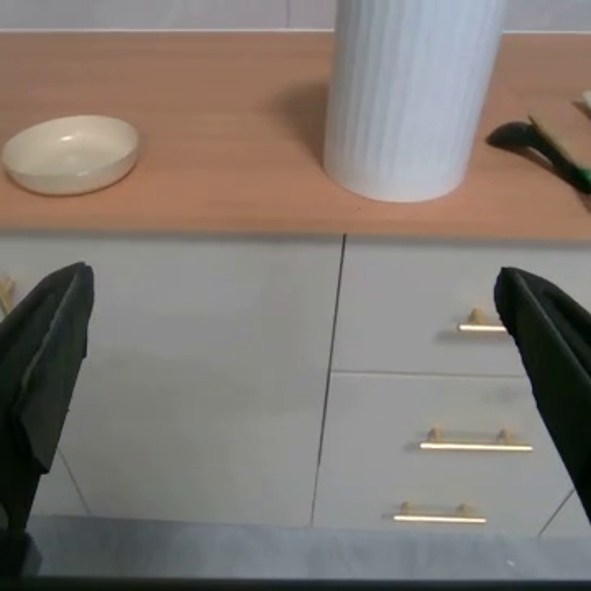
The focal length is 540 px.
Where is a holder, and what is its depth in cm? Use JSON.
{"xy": [412, 91], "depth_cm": 42.6}
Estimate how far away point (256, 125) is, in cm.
61.0
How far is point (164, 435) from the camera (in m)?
0.776
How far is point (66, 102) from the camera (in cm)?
66.1
